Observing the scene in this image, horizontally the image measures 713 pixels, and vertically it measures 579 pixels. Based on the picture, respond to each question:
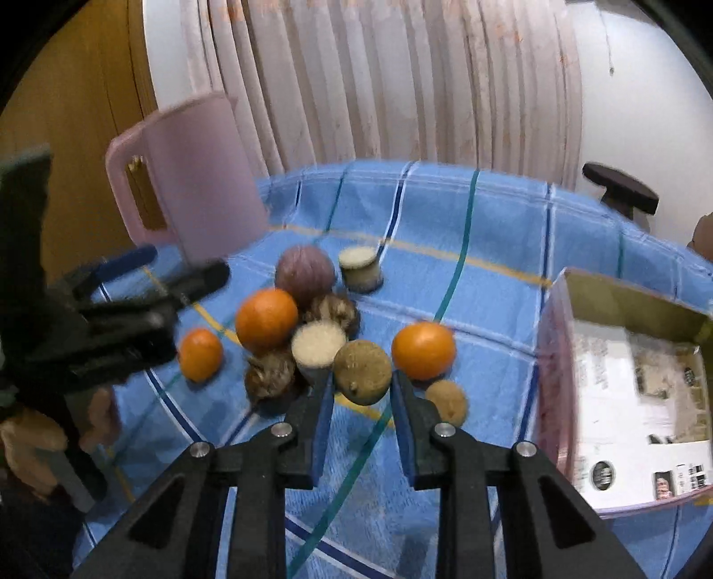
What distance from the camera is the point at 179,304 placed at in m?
0.103

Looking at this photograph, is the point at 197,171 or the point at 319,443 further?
the point at 197,171

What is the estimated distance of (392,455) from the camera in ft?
0.410

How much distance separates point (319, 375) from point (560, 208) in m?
0.245

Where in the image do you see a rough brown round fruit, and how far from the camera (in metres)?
(363, 372), 0.110 metres

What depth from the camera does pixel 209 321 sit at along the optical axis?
222 millimetres

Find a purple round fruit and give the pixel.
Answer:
(305,271)

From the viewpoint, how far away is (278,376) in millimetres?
149

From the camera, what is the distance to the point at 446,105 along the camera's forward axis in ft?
3.046

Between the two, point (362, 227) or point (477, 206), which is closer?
point (477, 206)

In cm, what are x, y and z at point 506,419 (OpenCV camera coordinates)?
(8.2, 6.3, 12.8)

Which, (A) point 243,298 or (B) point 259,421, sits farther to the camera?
(A) point 243,298

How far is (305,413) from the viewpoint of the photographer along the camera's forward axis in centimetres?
8.7

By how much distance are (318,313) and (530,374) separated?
0.146m

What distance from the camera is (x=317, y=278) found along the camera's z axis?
195 mm

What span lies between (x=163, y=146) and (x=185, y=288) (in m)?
0.246

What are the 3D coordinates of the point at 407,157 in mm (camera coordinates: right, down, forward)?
(201, -629, 1019)

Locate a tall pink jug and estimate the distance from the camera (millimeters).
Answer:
(196, 178), 251 millimeters

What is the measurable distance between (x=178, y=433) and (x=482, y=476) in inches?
7.20

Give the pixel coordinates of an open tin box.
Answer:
(624, 303)

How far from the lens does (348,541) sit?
0.304 ft
